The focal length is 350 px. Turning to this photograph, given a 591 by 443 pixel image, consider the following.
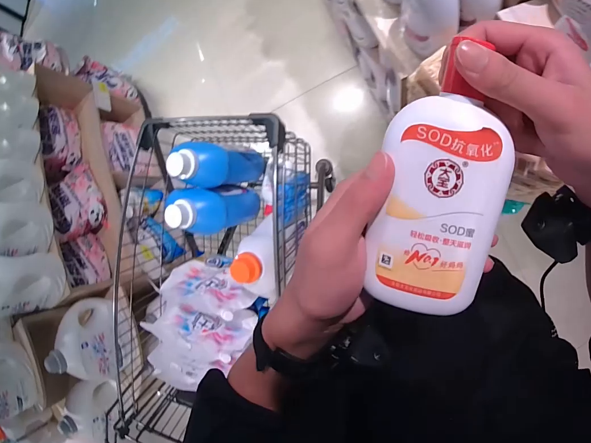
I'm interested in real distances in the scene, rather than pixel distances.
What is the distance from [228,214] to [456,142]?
2.267 ft

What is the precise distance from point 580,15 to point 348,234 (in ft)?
1.164

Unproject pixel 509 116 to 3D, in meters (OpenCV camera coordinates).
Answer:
(0.108, -0.055, 0.149)

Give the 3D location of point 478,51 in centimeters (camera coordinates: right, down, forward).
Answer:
(7.8, -7.7, 12.7)

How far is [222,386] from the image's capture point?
0.325 m

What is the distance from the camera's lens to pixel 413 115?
0.157 m

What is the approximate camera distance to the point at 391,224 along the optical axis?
17.5 centimetres

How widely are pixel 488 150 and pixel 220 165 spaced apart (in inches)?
26.21

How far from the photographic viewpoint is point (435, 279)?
17.2 cm

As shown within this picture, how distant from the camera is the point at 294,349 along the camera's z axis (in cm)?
23.8

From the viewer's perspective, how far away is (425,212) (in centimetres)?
16.3

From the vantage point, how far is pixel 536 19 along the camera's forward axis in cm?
34.9

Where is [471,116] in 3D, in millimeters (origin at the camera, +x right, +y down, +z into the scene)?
(81, -49, 143)

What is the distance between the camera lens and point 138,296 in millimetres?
803

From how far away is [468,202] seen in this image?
154 mm
